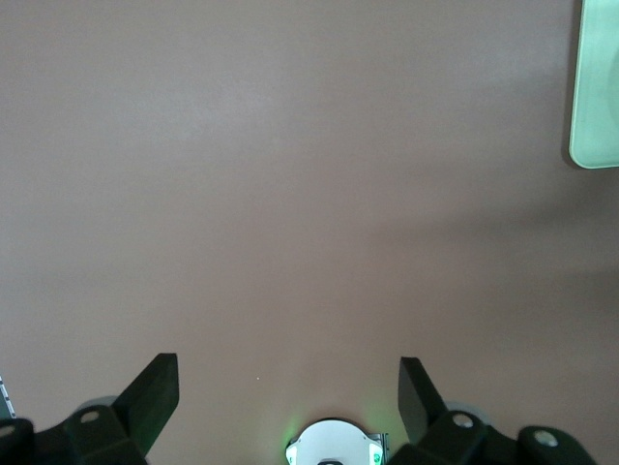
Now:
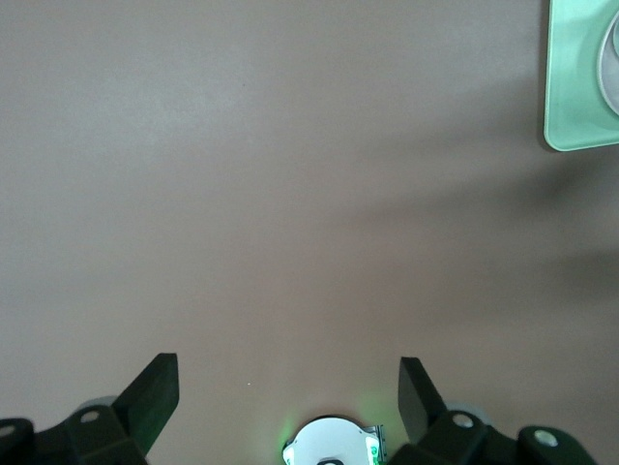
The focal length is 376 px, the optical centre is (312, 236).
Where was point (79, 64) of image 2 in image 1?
[123, 61]
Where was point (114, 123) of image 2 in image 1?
[150, 117]
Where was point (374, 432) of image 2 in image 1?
[379, 440]
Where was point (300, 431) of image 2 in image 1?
[304, 431]
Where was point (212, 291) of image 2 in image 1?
[228, 284]
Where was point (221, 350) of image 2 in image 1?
[233, 343]
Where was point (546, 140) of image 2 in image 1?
[572, 157]
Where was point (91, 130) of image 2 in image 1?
[128, 123]
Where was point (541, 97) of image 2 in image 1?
[567, 113]
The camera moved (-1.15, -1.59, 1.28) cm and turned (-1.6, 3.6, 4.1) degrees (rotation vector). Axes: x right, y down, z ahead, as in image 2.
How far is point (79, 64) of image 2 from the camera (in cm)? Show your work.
Match in image 1: (123, 61)
Lens distortion: small
With the camera's turn undone = (123, 61) rotated by (1.6, -3.6, -4.1) degrees = (76, 57)
Shift in y = 57 − 64 = -7 px, too small to triangulate
Depth by eye ≈ 52.4 cm
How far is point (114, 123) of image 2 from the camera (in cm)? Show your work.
Match in image 1: (150, 117)
Lens distortion: small
With the camera's turn undone = (150, 117) rotated by (1.6, -3.6, -4.1) degrees = (111, 115)
Shift in y = 115 − 123 = -8 px, too small to triangulate
Depth by eye ≈ 54.8 cm
